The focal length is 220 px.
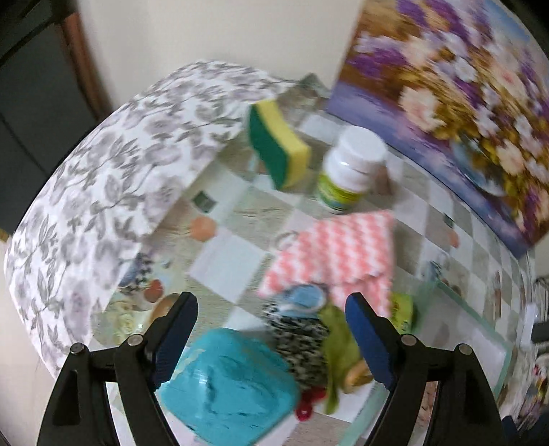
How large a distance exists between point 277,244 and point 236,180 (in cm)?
9.8

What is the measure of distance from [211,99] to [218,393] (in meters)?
0.443

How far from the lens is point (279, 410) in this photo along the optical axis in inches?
4.16

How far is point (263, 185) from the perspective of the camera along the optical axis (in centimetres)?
28.4

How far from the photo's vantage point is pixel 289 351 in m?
0.180

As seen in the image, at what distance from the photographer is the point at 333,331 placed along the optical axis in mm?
182

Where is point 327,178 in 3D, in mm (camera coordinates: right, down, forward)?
(58, -49, 234)

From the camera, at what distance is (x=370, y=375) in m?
0.167

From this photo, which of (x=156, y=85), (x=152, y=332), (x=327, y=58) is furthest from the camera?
(x=156, y=85)

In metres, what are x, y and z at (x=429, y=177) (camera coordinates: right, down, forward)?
(0.290, -0.090, 0.334)

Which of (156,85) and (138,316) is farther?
(156,85)

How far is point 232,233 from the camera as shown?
0.250 meters

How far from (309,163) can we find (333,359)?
0.253 meters

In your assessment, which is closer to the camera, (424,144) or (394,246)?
(394,246)

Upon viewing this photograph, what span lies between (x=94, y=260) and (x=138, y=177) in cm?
13.5

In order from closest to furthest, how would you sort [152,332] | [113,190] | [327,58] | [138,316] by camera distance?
[152,332] < [138,316] < [113,190] < [327,58]

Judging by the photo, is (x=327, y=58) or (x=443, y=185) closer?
(x=443, y=185)

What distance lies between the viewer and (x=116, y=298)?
0.620 feet

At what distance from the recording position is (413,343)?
0.063 meters

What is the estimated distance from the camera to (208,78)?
1.337 ft

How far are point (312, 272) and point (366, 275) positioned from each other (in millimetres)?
47

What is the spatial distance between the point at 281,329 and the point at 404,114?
380 millimetres

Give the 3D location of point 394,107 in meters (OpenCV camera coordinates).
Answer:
(0.207, -0.202, 0.303)
